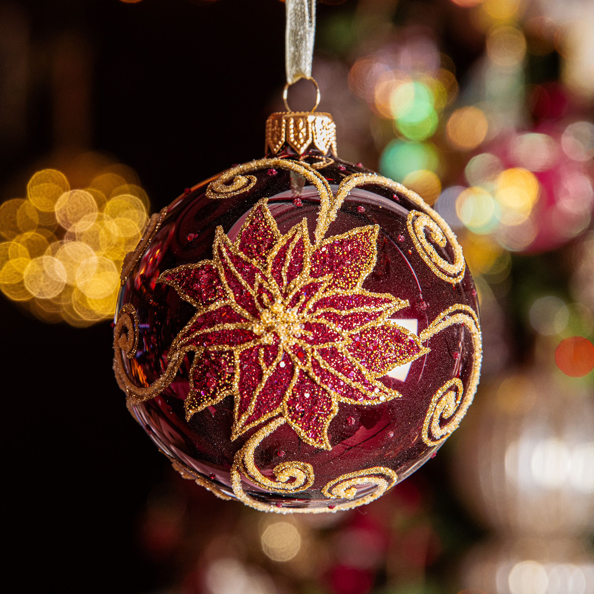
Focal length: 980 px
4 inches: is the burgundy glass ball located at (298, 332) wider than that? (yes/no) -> no
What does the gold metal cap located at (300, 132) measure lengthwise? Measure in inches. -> around 0.6 inches
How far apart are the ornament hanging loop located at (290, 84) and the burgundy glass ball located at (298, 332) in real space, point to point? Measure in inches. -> around 2.5 inches
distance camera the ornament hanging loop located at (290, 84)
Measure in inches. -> around 8.8 inches
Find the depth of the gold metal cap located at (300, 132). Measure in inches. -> around 8.5 inches
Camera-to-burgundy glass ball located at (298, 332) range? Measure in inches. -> around 7.6 inches
